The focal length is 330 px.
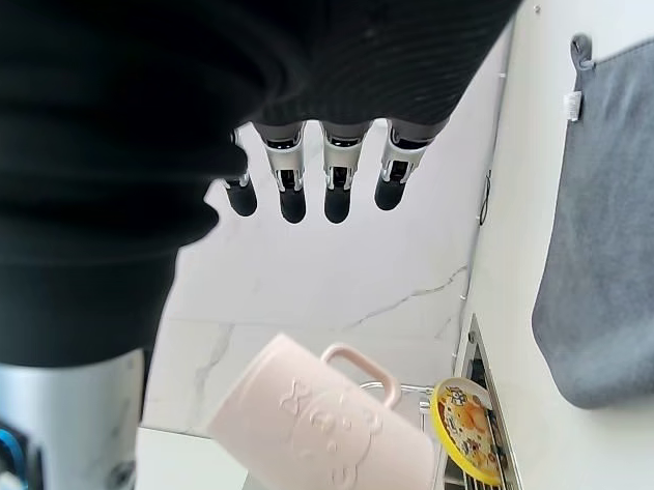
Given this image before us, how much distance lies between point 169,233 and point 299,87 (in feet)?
0.135

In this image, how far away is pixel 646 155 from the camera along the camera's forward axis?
0.831 feet

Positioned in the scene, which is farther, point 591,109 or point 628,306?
point 591,109

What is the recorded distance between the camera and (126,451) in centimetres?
6.7

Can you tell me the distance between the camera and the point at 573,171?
1.174 ft

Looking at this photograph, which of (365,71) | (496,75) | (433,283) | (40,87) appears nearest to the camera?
(40,87)

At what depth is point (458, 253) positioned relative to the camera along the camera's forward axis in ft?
2.561

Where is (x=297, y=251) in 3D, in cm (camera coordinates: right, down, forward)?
(-7.9, 1.9, 86.3)

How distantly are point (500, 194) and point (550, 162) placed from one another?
0.210 meters

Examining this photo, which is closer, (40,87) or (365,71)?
(40,87)

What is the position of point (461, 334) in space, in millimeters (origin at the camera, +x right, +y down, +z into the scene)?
(359, 242, 893)

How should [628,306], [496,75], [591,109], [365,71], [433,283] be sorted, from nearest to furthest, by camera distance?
[365,71] → [628,306] → [591,109] → [496,75] → [433,283]

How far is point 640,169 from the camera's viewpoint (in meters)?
0.259

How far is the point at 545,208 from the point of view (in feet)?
1.434

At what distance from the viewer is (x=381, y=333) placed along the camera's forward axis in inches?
37.54

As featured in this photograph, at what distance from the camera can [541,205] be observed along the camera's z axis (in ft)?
1.472

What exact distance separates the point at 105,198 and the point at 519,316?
0.564 meters

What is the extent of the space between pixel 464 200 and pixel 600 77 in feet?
1.322

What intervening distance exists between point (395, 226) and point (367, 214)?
0.230ft

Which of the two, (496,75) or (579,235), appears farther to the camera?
(496,75)

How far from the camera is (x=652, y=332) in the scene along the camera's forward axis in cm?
22.6

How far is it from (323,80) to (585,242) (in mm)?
356

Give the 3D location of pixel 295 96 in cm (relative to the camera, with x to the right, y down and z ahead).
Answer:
(-0.7, -3.3, 7.6)
